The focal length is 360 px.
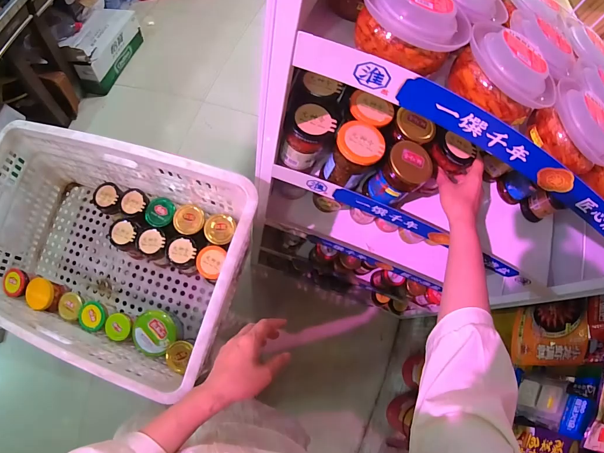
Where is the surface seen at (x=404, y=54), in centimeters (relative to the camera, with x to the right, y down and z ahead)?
(8.9, -15.1, 27.7)

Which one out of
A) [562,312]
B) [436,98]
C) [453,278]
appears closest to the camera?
[436,98]

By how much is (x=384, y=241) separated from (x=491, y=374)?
1.752 feet

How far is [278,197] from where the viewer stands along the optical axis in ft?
2.747

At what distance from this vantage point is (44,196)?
28.71 inches

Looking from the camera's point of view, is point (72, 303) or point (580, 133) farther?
point (72, 303)

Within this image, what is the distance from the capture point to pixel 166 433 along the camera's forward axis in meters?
0.299

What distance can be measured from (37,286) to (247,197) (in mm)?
521

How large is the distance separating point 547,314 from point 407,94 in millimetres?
654

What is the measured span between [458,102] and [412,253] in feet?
1.933

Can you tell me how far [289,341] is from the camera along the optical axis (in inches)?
47.14

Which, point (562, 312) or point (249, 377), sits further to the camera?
point (562, 312)

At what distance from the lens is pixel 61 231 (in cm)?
76.9

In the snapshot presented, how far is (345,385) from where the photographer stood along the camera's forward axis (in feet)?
3.983

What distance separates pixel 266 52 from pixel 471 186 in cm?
33.4

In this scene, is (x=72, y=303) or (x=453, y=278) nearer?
(x=453, y=278)

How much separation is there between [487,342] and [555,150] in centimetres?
22.0

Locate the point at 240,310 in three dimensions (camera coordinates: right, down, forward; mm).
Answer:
(-221, 303, 1259)

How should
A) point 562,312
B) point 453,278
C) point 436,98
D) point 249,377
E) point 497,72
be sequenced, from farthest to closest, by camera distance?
point 562,312 > point 453,278 > point 249,377 > point 436,98 > point 497,72

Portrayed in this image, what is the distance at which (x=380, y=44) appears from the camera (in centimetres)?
27.9

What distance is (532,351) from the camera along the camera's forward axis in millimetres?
651

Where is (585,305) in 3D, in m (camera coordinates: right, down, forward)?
(0.638, 0.136, 0.600)

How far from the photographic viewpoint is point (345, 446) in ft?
3.776
